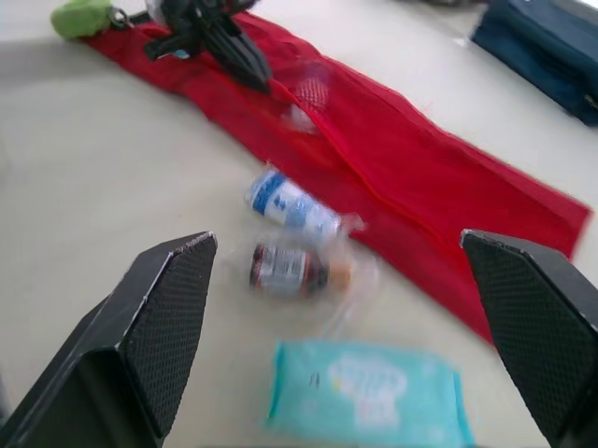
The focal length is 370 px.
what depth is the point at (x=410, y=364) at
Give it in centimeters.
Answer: 18.8 centimeters
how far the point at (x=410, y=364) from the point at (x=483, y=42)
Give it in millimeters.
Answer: 507 millimeters
